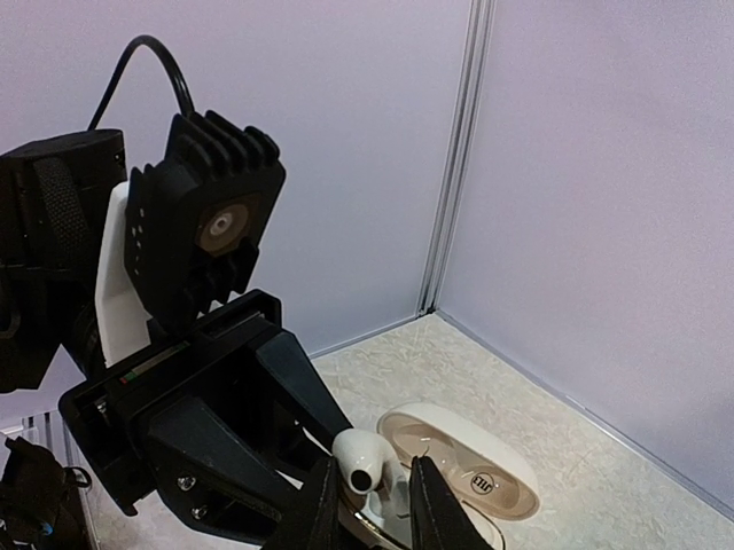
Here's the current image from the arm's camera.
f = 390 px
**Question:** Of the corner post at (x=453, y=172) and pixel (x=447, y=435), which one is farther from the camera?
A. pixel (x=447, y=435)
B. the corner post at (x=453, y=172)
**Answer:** B

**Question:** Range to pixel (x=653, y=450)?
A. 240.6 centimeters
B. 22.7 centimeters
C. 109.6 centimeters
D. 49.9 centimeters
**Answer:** D

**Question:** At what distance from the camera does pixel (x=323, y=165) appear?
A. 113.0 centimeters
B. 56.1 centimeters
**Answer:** B

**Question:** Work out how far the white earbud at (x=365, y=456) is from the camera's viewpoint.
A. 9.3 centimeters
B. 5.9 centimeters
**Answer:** A

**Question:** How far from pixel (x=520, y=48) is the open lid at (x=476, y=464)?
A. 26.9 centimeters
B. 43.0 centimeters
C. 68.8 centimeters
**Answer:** C

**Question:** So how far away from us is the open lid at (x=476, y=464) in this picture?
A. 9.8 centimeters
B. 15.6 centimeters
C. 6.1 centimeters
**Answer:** A

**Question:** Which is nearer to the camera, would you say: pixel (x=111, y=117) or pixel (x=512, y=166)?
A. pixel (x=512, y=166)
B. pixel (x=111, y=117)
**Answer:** B

